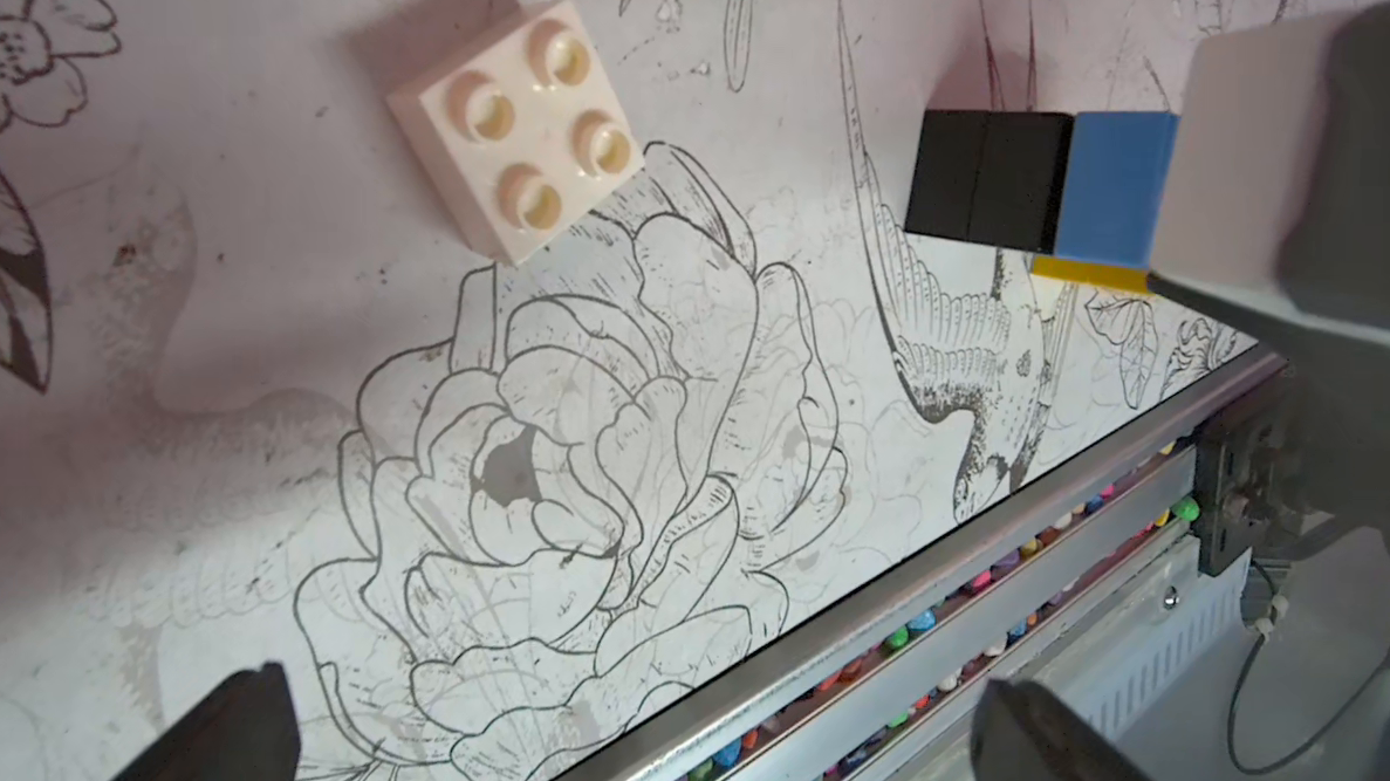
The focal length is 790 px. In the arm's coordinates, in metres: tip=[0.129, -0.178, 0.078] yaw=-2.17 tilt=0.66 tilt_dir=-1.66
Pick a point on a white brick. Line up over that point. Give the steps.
White brick: at (526, 129)
Going straight down, the gripper lands at: (436, 502)
Error right in the image ≈ 0.010 m
Error up in the image ≈ 0.066 m
Image right, in the arm's axes = (cos(yaw), sin(yaw)) = (cos(-2.17), sin(-2.17)) = (-0.564, -0.826)
Image up, in the arm's axes = (-sin(yaw), cos(yaw)) = (0.826, -0.564)
Move = error right × image right + error up × image up = 0.010 × (-0.564, -0.826) + 0.066 × (0.826, -0.564) = (0.049, -0.045) m
Target = tip + move = (0.129, -0.178) + (0.049, -0.045) = (0.178, -0.223) m
Length of the move = √(0.049² + (-0.045)²) = 0.067 m
Already lined up (within 0.02 m)? 0.067 ≥ 0.02, so no
